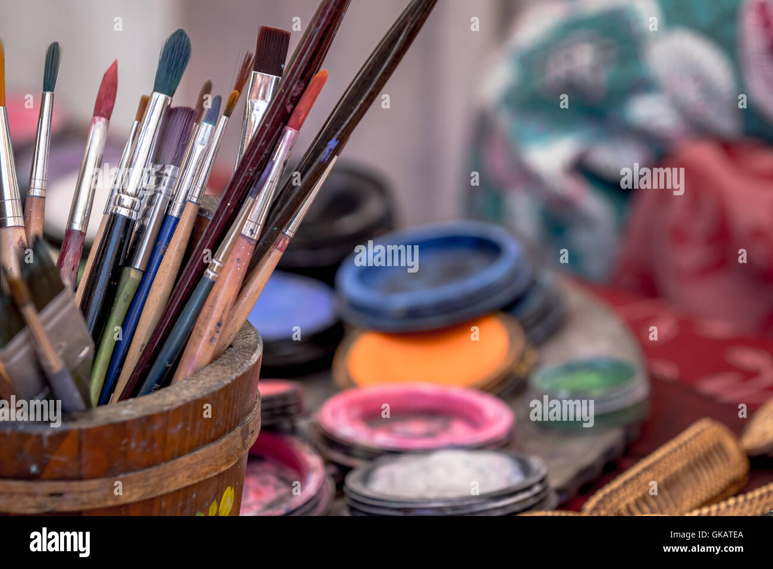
What's the spatial distance between the paint pot at [449, 484] and the point at [396, 337]?
A. 9.6 centimetres B. 17.6 centimetres C. 32.3 centimetres
B.
i need the depth for the point at [210, 394]
A. 30.9 centimetres B. 16.8 centimetres
A.
Give the depth of the round paint container lid at [417, 417] relative to the camera.
A. 5.7 centimetres B. 50.8 centimetres C. 24.4 centimetres D. 11.7 centimetres
B.
What is the distance between the camera and the paint pot at [449, 484]?
A. 76.7 centimetres B. 139.8 centimetres C. 42.1 centimetres
C.
What's the distance between the round paint container lid at [417, 417] and the orange paint pot at [438, 356]?
A. 15.1 centimetres B. 65.1 centimetres C. 31.3 centimetres D. 7.3 centimetres
D.
What's the distance to the orange paint pot at [438, 356] from the camera position?
A. 57.6 centimetres B. 29.6 centimetres
A.
Distance of the point at [143, 237] relative to the point at [752, 315]?
A. 52.9 centimetres B. 35.2 centimetres
A.
Guess how far the point at [143, 237] is from the lens.
A. 52.3 centimetres B. 34.9 centimetres
B.
